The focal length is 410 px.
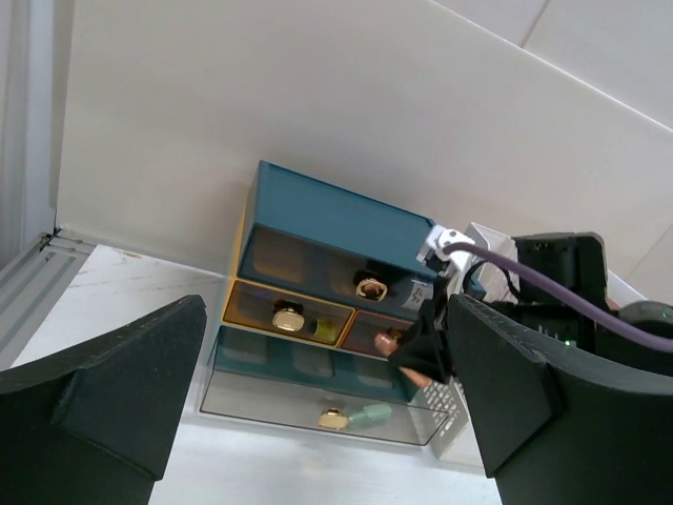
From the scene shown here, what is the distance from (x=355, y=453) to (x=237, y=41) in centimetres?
60.9

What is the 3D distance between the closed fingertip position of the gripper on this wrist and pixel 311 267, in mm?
347

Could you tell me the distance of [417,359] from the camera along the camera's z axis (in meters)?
0.443

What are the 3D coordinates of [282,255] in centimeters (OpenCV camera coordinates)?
(-6.7, -0.4, 48.1)

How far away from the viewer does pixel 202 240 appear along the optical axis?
0.762 meters

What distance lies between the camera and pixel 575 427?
2.75 inches

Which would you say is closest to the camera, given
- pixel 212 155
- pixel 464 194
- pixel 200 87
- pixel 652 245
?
pixel 200 87

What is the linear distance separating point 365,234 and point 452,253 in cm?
20.6

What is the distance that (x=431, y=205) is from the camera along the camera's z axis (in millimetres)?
789

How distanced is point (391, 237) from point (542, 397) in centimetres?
52.0

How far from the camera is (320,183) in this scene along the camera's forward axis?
2.201 feet

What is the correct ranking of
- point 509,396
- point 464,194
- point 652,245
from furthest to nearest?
point 652,245 → point 464,194 → point 509,396

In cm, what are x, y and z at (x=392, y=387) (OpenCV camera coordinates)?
(8.7, 21.2, 67.3)

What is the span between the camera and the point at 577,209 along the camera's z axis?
0.837 metres

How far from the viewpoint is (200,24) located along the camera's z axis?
590 mm

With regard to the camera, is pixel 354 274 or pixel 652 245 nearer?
pixel 354 274

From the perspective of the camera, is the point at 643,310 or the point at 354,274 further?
the point at 354,274

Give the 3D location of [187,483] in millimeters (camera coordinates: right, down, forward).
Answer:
(-159, 235, 425)

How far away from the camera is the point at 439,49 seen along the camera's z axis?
64.8cm

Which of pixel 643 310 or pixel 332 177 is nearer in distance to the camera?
pixel 643 310

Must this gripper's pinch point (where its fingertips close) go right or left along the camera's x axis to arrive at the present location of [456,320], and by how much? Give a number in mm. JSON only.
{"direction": "right", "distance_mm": 46}

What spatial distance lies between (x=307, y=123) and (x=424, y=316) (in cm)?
41.8

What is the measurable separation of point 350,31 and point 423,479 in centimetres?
65.2

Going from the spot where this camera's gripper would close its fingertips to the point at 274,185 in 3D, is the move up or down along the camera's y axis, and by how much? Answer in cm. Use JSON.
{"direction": "up", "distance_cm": 11.9}

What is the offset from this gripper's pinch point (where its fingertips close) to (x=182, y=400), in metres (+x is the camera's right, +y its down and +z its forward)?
(-0.044, 0.029, -0.019)

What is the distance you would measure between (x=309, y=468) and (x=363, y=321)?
192mm

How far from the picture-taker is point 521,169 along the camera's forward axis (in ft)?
2.539
